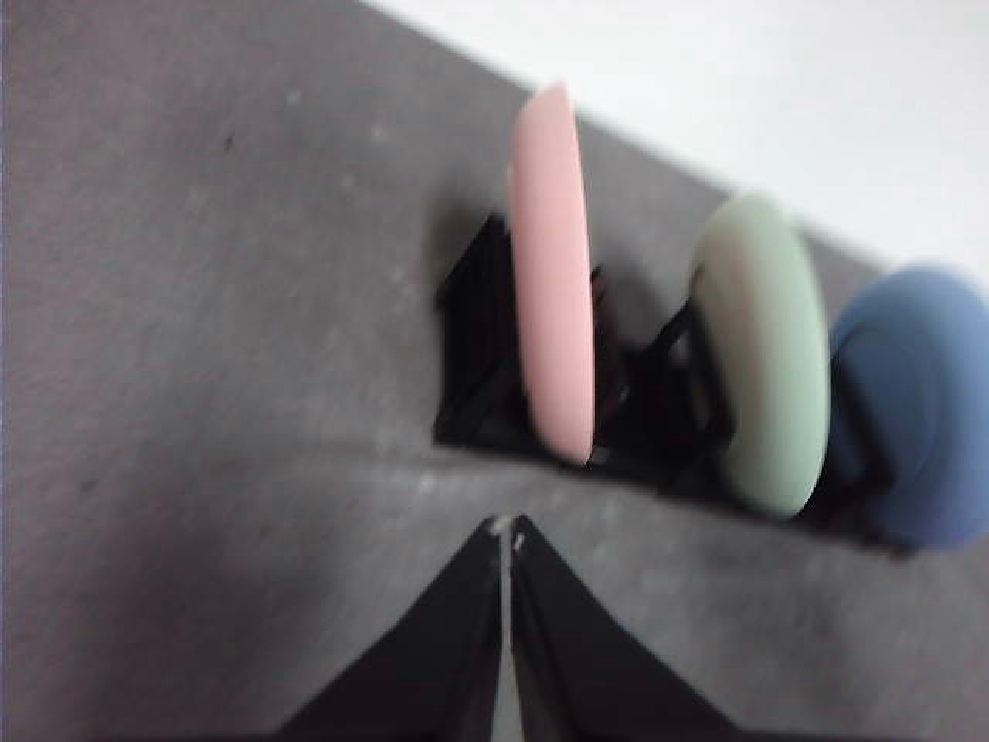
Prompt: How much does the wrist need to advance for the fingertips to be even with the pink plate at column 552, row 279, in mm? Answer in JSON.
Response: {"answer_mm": 184}

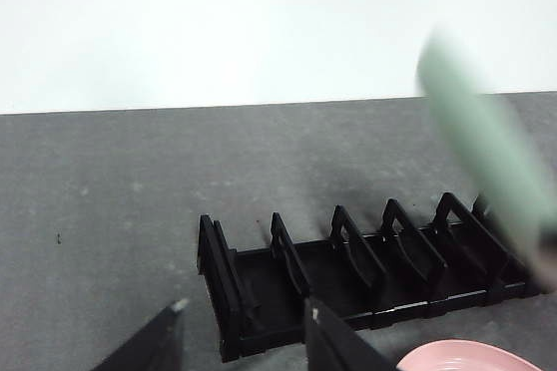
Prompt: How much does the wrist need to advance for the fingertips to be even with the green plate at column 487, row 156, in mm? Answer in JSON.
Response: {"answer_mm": 171}

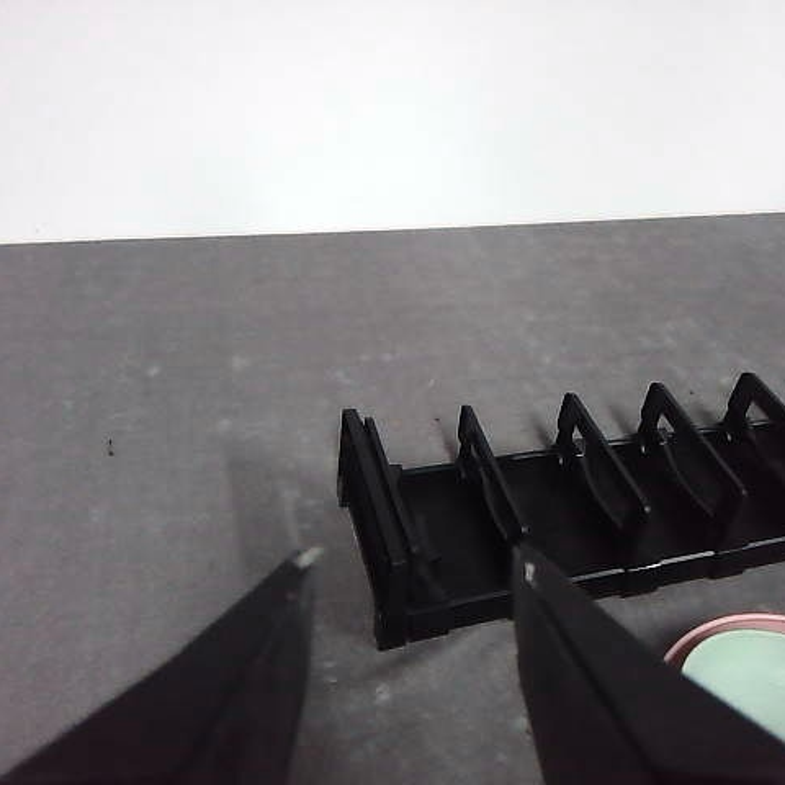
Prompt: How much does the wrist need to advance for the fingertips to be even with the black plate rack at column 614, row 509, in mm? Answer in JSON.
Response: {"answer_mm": 311}

